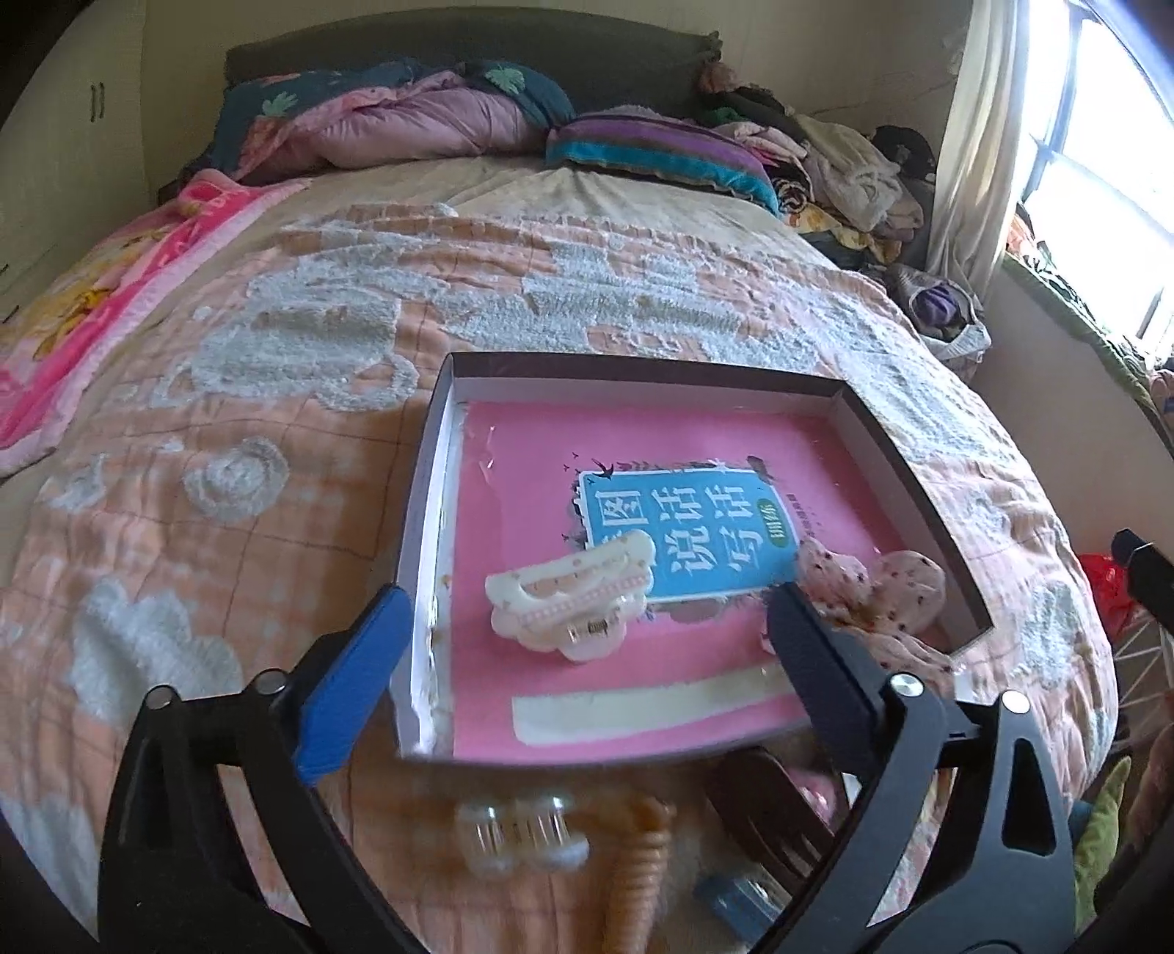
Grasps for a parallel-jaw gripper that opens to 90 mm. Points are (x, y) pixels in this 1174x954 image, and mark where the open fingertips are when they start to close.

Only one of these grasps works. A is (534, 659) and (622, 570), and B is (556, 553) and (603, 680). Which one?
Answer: B

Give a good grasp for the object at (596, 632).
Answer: [[535, 555], [624, 675]]

